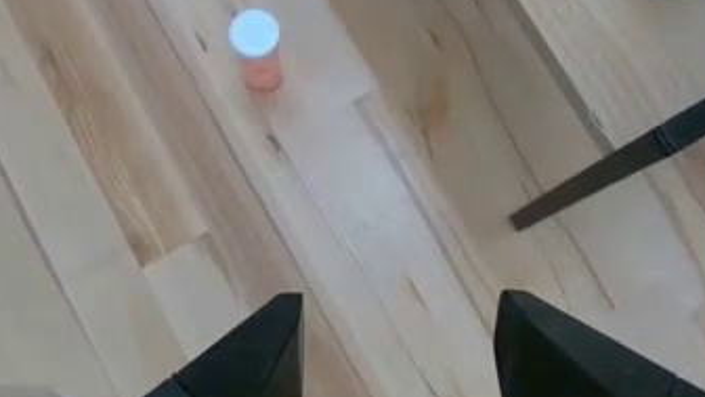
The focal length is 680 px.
How far back from the surface at x=559, y=15 is the surface at x=452, y=17 along the optical axis? In centimeters, please.
15.8
Please give distance of the surface at x=559, y=15 from the surface at x=701, y=225. In centimeters, please.
21.0
Depth reading at the surface at x=664, y=286? In centimeters, please.
40.4
